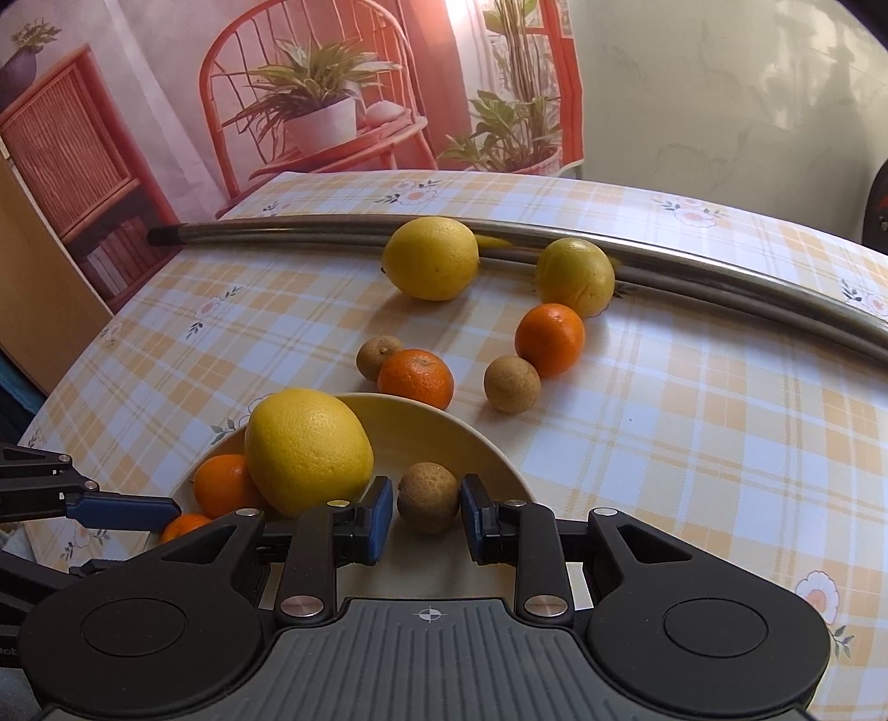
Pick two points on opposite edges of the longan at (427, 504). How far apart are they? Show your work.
Physical size ≈ 2.5 cm
Endpoints: (426, 534), (430, 462)
Size in the image = √((430 - 426)² + (534 - 462)²) = 72 px
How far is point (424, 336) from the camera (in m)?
0.25
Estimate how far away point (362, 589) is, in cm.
15.8
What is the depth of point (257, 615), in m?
0.05
